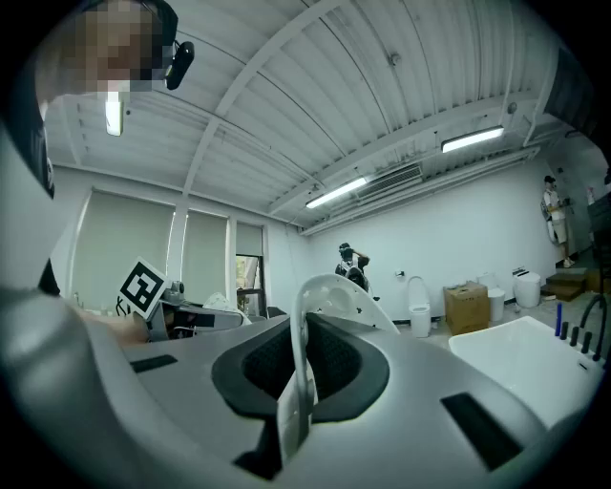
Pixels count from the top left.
<question>Of the point at (309,222) and the point at (323,138), which has the smaller depth? Tell me briefly.</question>
<answer>The closer one is the point at (323,138).</answer>
<question>800 centimetres: is the point at (310,257) farther than that from the camera?</question>
<answer>No.</answer>
<question>Can you tell me whether the point at (279,307) or the point at (279,235) is closer to the camera? Tell me briefly.</question>
<answer>That's the point at (279,307).</answer>
<question>In this image, is the point at (379,228) over 230 centimetres away from the camera?</question>
<answer>Yes.</answer>
<question>What's the distance to the point at (328,240) from the camera position? Tell me briefly.</question>
<answer>397 centimetres or so.</answer>
<question>Tell me how far it is between the point at (279,307) and the point at (328,240). Tell me briefly.</question>
<answer>About 217 centimetres.</answer>
